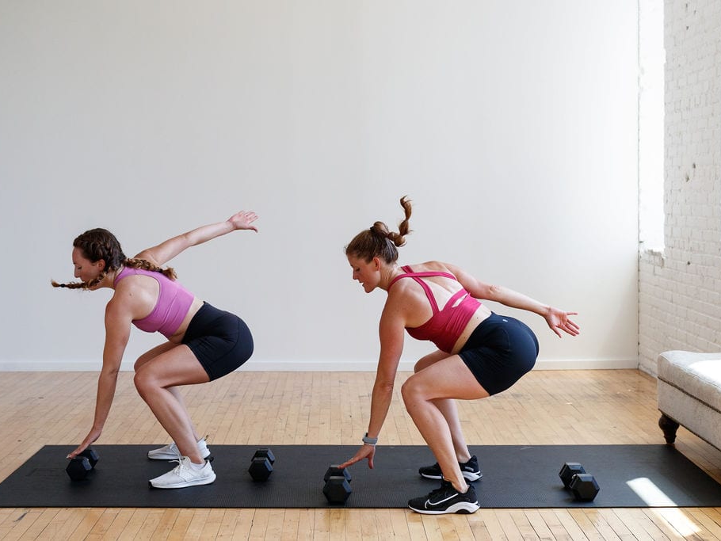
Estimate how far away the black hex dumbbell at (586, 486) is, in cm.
335.5
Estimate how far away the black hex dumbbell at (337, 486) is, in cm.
337.5
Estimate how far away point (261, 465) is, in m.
3.674
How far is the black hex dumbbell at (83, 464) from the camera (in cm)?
369.1
